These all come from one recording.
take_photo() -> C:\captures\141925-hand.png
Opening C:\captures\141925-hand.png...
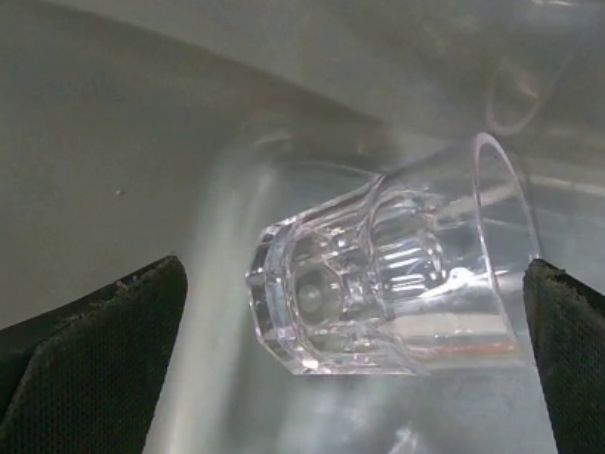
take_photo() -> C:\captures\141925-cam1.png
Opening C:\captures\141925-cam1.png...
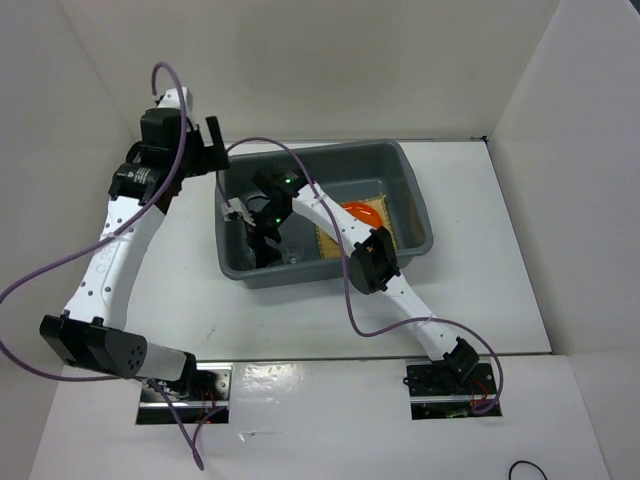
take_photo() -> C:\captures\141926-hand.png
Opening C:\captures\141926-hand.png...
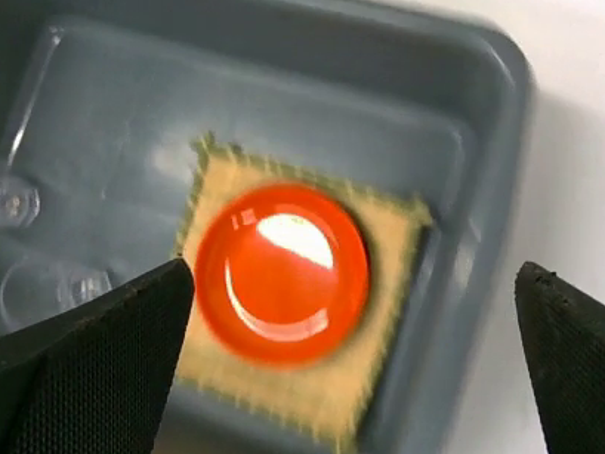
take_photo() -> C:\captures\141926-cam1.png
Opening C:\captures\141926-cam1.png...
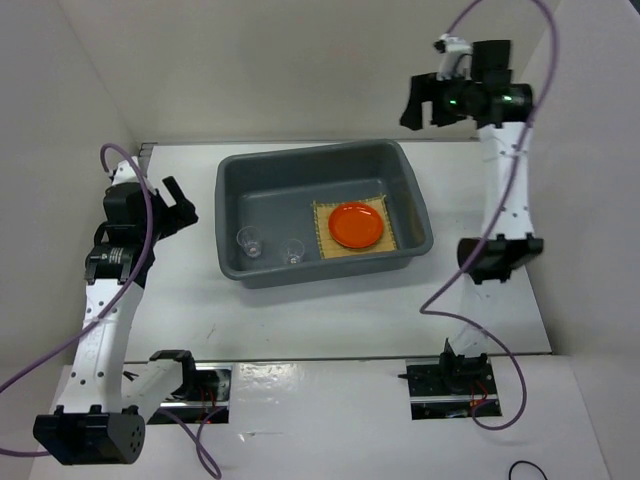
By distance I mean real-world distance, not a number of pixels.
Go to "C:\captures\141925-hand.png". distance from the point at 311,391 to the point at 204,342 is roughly 45 mm
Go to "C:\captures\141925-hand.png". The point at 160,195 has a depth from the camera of 190 mm.
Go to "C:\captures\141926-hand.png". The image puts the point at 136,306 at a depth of 119 mm.
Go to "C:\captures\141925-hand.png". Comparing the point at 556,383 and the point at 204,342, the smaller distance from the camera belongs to the point at 556,383.
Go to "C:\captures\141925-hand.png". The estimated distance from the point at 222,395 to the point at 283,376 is 26 mm.
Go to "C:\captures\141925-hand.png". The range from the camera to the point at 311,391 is 210 mm.
